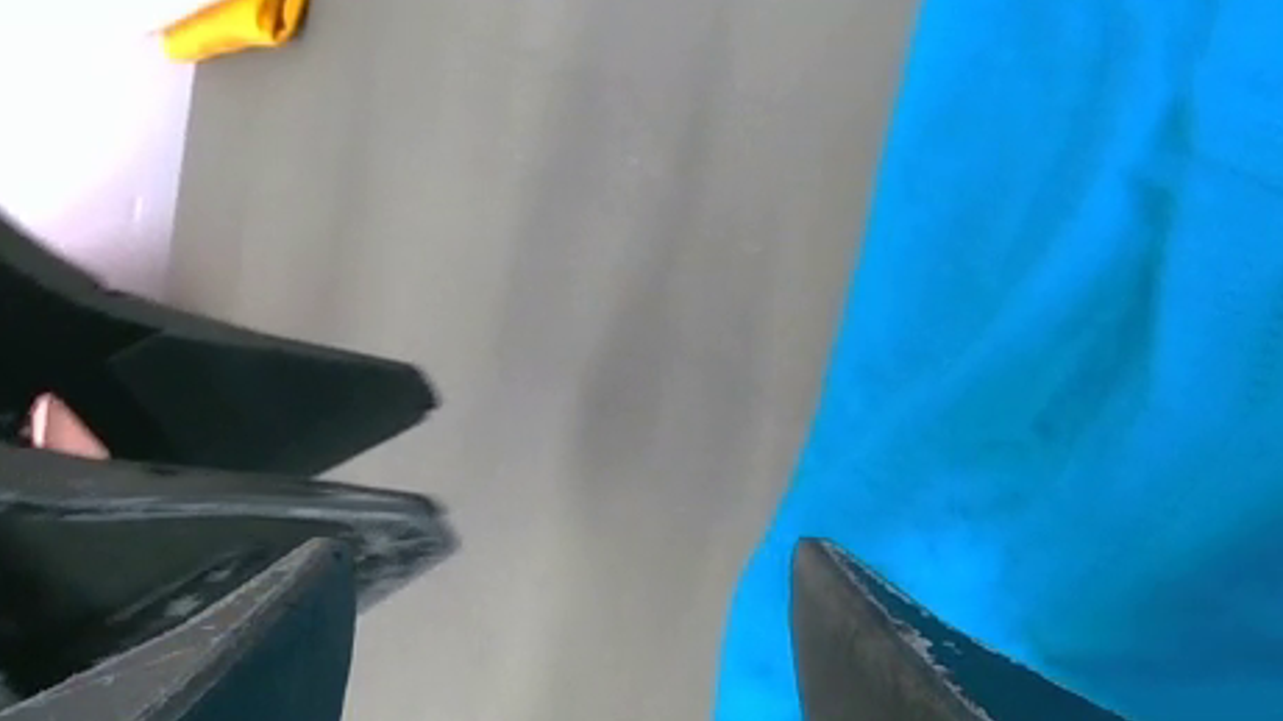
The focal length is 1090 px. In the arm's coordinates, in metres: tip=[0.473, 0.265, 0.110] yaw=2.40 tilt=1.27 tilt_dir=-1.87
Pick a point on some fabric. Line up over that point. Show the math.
Fabric: at (1150, 416)
Going straight down, the gripper lands at: (964, 573)
Error right in the picture ≈ 0.046 m
Error up in the picture ≈ 0.021 m
Picture right, in the arm's axes = (cos(yaw), sin(yaw)) = (cos(2.40), sin(2.40)) = (-0.737, 0.675)
Picture up, in the arm's axes = (-sin(yaw), cos(yaw)) = (-0.675, -0.737)
Move = error right · picture right + error up · picture up = 0.046 · (-0.737, 0.675) + 0.021 · (-0.675, -0.737) = (-0.048, 0.016) m
New position = tip + move = (0.473, 0.265) + (-0.048, 0.016) = (0.425, 0.281) m
Length of the move = √((-0.048)² + 0.016²) = 0.051 m
Lined up before moving (within 0.02 m)? 0.051 ≥ 0.02, so no
